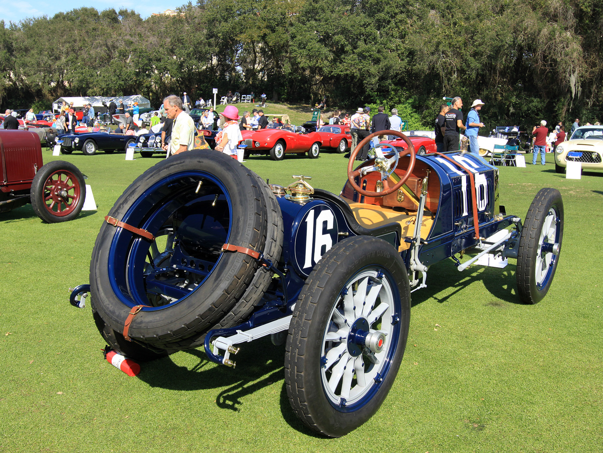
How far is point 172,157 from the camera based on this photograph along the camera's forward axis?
303 cm

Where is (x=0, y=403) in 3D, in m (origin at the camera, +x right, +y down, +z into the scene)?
(-1.86, 1.09, 2.95)

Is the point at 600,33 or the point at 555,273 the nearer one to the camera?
the point at 555,273

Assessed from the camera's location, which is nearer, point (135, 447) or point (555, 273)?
point (135, 447)

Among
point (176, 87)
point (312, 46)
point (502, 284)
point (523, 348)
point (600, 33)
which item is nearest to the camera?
point (523, 348)

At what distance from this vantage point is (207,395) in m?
3.13

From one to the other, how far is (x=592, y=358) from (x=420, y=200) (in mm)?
1755

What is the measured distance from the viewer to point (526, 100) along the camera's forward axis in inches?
1328

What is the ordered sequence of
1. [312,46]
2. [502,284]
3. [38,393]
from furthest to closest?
1. [312,46]
2. [502,284]
3. [38,393]

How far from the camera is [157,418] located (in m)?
2.85

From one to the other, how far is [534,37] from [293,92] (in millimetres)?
32658

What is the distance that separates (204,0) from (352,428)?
67567mm

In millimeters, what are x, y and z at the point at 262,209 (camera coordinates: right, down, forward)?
(-218, -92, 2656)

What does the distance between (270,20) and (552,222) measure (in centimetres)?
5641

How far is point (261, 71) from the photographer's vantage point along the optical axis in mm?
62105

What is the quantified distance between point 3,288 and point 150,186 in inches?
115

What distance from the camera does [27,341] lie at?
3.77 m

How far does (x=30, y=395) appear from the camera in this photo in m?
3.05

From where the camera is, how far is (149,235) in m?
3.19

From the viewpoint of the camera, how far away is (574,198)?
11.0m

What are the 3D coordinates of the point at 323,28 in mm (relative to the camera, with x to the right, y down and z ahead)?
(2223, -19963, 48525)

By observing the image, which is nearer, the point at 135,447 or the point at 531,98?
the point at 135,447

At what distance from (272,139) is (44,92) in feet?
194
